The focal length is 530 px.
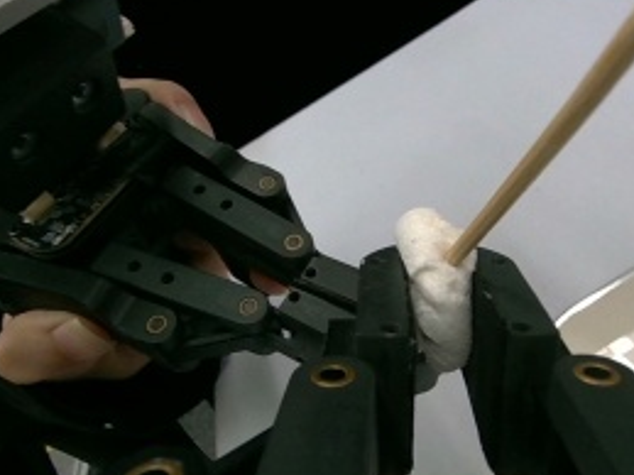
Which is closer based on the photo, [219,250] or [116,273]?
[116,273]

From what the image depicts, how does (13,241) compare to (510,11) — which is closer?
(13,241)

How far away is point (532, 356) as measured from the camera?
7.1 centimetres

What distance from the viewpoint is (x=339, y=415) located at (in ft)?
0.199

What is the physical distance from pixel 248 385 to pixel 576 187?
0.575 ft

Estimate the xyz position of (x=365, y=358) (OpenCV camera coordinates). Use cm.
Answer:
(0.7, 1.7, 7.3)

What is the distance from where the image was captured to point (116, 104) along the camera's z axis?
0.490ft

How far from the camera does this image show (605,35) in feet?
0.953

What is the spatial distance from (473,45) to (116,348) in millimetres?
322

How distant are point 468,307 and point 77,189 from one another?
108 mm

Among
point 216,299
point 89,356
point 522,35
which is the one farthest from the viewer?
point 522,35

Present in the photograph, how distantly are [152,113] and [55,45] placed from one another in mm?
39

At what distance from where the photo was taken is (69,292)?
5.41 inches

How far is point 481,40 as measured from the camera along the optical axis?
0.375 metres

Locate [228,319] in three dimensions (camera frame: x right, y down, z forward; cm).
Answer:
(-2.0, 2.0, 12.9)

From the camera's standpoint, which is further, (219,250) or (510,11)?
(510,11)

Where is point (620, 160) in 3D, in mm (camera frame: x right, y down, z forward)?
(132, -34, 216)

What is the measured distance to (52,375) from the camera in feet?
0.520

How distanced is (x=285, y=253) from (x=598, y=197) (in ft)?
0.478

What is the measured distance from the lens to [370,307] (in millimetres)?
82

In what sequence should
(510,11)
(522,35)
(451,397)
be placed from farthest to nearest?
(510,11)
(522,35)
(451,397)

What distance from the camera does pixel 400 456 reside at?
7.4 centimetres

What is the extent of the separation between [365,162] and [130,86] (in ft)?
0.609
